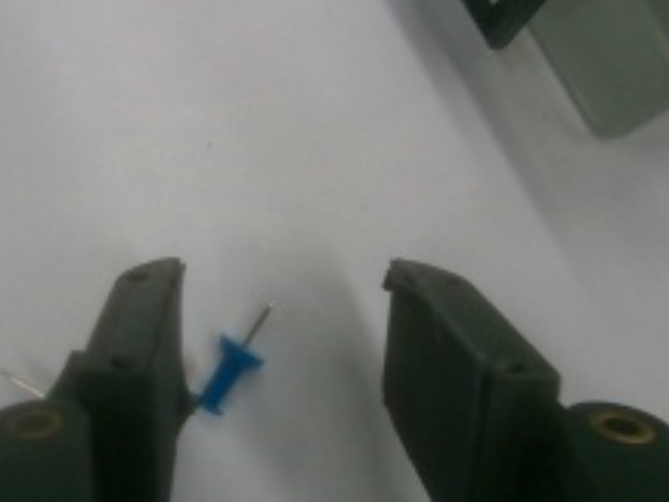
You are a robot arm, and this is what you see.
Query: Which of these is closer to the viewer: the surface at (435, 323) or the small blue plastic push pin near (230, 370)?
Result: The surface at (435, 323)
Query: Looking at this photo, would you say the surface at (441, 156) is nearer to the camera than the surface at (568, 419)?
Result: No
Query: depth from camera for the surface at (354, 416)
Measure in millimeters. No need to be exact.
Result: Approximately 123 mm
